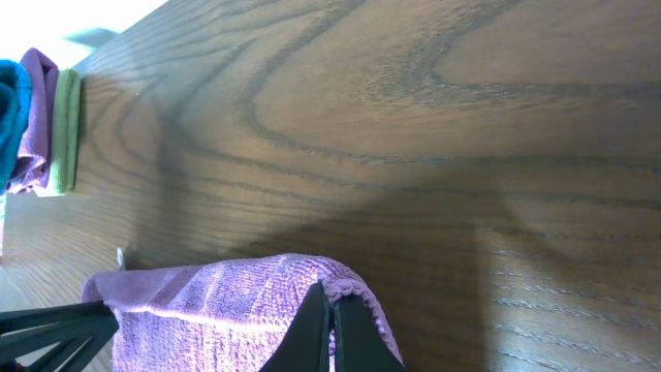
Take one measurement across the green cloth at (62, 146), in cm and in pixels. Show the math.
True size ~ 15.0 cm
Edges: (56, 194), (74, 71)
Size in pixels = sqrt((74 - 56)**2 + (194 - 71)**2) = 124 px
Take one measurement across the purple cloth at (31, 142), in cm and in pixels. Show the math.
True size ~ 16.2 cm
Edges: (27, 191), (41, 53)
Size in pixels = sqrt((41 - 27)**2 + (191 - 53)**2) = 139 px
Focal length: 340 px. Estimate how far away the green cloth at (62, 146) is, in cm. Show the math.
Depth = focal length * true size / size in pixels = 340 * 15.0 / 124 = 41.1 cm
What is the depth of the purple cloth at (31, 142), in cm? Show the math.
Depth = focal length * true size / size in pixels = 340 * 16.2 / 139 = 39.6 cm
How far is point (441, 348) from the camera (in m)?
0.122
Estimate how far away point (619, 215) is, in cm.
9.4
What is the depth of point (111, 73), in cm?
34.9
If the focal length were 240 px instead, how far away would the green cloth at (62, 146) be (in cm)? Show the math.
Depth = focal length * true size / size in pixels = 240 * 15.0 / 124 = 29.0 cm
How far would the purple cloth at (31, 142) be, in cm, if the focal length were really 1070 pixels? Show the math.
Depth = focal length * true size / size in pixels = 1070 * 16.2 / 139 = 124.7 cm
